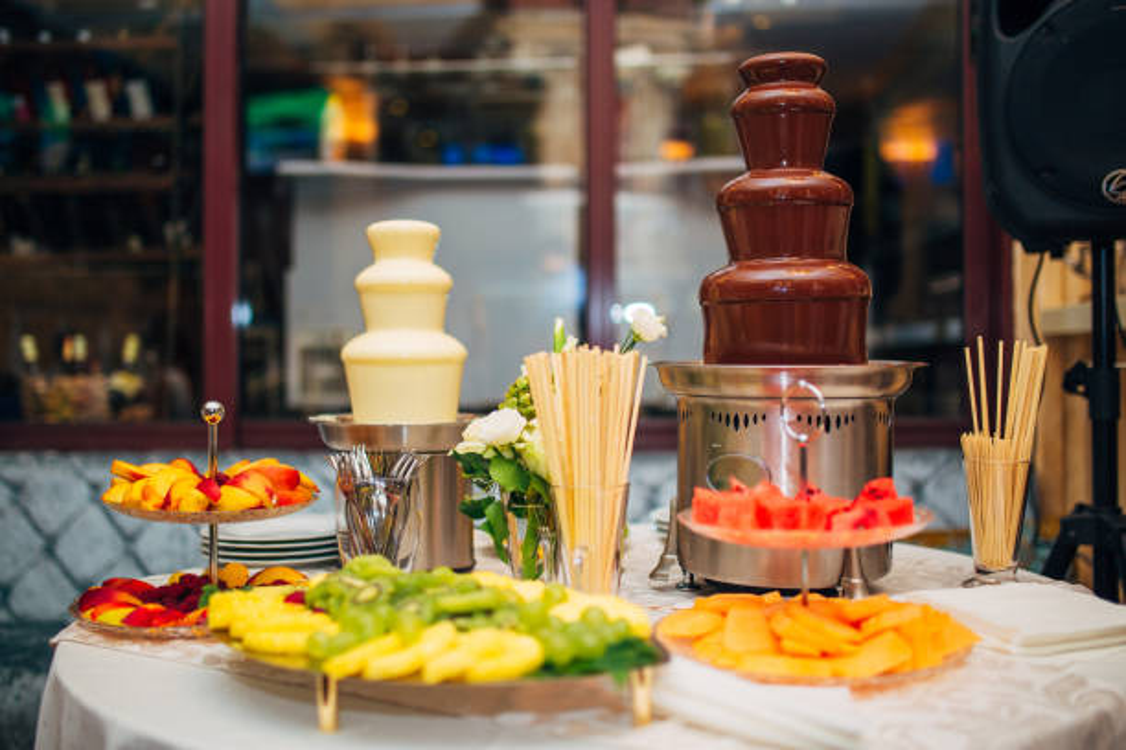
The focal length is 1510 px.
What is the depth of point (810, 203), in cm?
204.1
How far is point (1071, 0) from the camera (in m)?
2.467
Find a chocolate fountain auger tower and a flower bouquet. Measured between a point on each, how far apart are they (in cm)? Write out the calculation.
Chocolate fountain auger tower: at (782, 339), depth ≈ 202.9 cm
Flower bouquet: at (523, 465), depth ≈ 193.4 cm
Difference in the image plane ≈ 38.3 cm
Depth difference = 202.9 − 193.4 = 9.5 cm
Distance = √(difference in the image plane² + depth difference²) = √(38.3² + 9.5²) = 39.5 cm
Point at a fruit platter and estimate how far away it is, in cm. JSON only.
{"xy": [444, 636], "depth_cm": 154.6}
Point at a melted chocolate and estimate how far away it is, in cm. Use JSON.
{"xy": [784, 228], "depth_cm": 205.0}
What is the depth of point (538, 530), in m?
1.967
